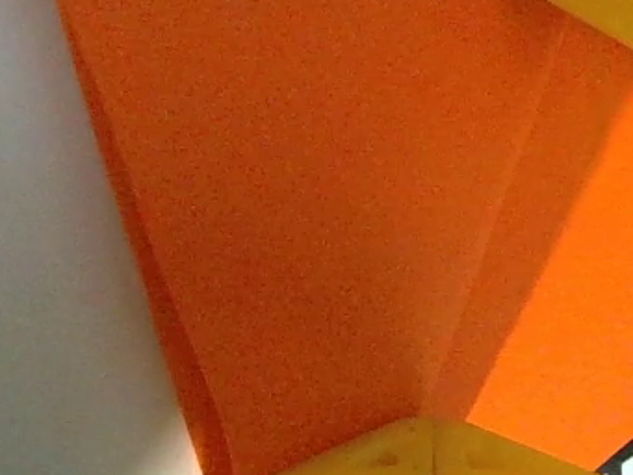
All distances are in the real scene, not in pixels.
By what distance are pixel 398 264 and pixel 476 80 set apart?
0.026 m

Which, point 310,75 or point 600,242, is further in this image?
point 600,242

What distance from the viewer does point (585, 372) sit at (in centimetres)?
11.4

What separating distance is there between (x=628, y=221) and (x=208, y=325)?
72 millimetres

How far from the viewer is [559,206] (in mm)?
106

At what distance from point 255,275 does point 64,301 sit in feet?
0.063

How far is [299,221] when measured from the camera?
83mm

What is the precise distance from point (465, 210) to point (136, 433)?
48mm

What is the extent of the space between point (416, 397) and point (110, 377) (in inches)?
1.56

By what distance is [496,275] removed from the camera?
0.331ft

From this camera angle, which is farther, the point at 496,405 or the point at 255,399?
the point at 496,405

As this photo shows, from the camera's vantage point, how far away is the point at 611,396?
0.387ft

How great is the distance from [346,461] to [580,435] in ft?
0.172

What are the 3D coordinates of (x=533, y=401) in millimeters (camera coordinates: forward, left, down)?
(108, -33, 25)

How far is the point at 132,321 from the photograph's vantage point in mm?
75

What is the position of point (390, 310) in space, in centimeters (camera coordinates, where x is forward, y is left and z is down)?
(9.2, -0.9, 0.9)

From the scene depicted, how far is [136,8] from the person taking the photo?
2.79 inches

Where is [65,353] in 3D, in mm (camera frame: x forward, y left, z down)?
(73, 23, 11)

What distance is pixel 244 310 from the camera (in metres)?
0.081

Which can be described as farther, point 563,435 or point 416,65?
point 563,435

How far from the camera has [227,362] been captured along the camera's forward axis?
0.267 ft
